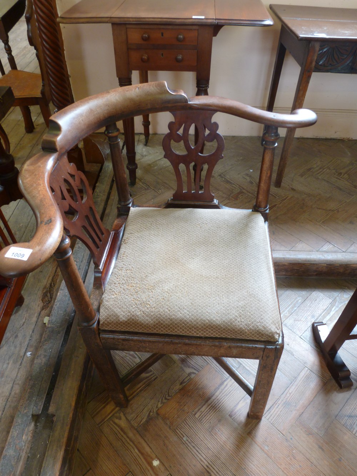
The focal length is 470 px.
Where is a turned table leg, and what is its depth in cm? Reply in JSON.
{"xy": [298, 104], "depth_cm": 217.3}
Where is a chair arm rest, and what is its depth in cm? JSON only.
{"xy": [256, 113], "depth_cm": 136.5}
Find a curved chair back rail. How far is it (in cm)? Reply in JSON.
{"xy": [150, 104], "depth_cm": 136.6}
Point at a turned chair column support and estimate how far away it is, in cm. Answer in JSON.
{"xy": [89, 324], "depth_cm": 127.7}
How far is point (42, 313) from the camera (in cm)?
188.0
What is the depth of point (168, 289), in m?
1.307
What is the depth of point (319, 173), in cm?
267.4
